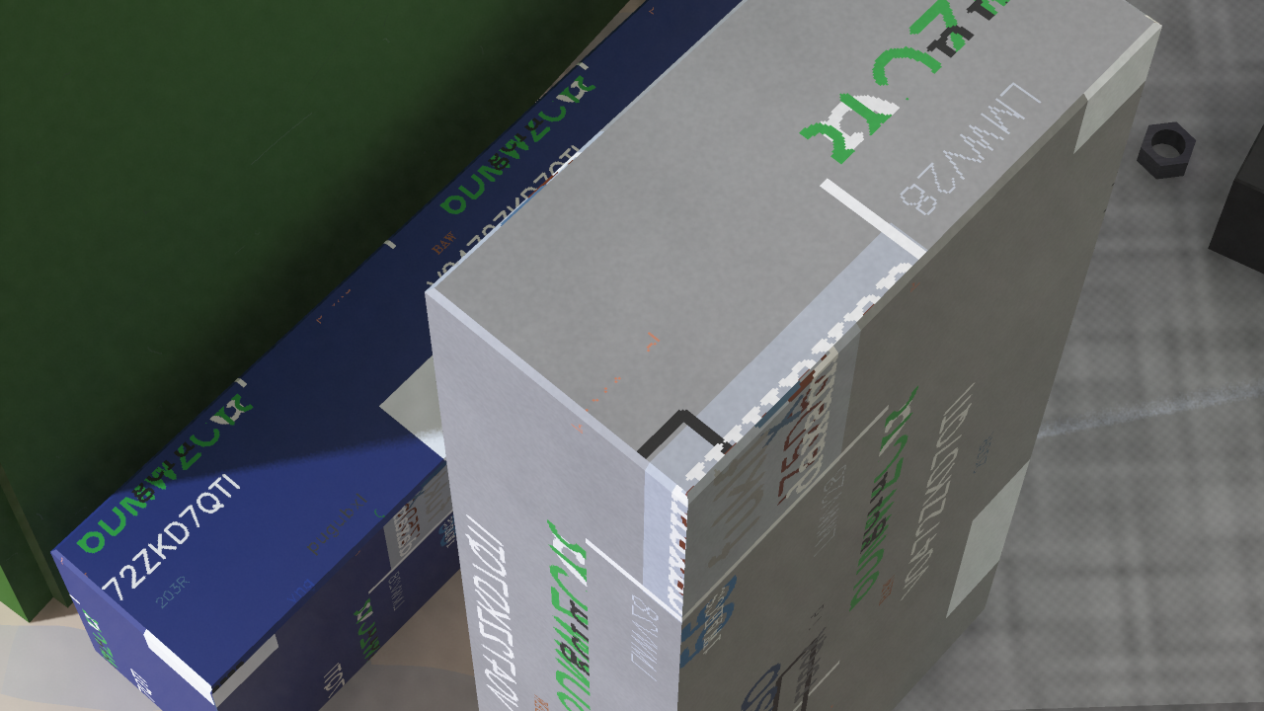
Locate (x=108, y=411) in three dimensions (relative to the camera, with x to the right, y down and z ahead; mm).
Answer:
(-88, 9, 441)

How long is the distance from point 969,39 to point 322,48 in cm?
15.1

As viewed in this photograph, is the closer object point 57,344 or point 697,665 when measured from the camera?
point 697,665

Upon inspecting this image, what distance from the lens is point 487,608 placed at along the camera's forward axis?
14.50 inches

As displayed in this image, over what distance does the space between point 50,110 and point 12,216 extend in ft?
0.059

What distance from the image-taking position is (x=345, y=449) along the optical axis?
0.437m

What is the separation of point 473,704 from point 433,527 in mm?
35

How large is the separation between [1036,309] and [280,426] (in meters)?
0.141

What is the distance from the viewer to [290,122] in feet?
1.438

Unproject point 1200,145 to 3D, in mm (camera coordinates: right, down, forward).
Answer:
(112, -41, 520)

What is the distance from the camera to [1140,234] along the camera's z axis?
51.1cm

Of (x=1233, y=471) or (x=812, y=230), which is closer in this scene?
(x=812, y=230)

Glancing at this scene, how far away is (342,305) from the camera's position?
450 mm

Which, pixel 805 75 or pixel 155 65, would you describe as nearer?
pixel 805 75

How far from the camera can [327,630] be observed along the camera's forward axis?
440mm

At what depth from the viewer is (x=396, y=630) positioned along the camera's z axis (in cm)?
46.7

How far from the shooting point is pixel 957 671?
1.532 ft

